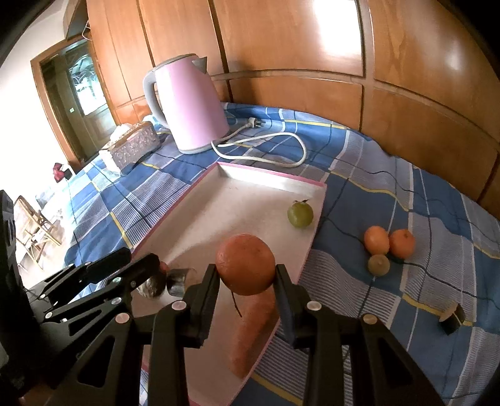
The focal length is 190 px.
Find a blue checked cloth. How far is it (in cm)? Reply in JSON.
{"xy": [374, 186], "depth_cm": 26.8}
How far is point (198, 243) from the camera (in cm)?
24.9
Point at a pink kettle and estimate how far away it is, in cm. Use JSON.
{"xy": [193, 111], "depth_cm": 37.1}
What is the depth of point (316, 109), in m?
0.39
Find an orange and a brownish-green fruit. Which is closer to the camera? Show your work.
Orange: at (245, 264), depth ~ 10.6 cm
Brownish-green fruit: at (301, 215), depth ~ 22.6 cm
Comparison: 10.6 < 22.6
Closer: orange
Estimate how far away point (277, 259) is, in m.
0.22
